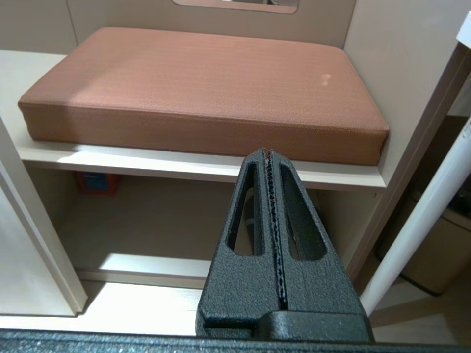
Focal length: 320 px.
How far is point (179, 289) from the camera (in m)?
0.848
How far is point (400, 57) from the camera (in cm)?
55.9
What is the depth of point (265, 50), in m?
0.803
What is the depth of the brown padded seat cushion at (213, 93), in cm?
62.5
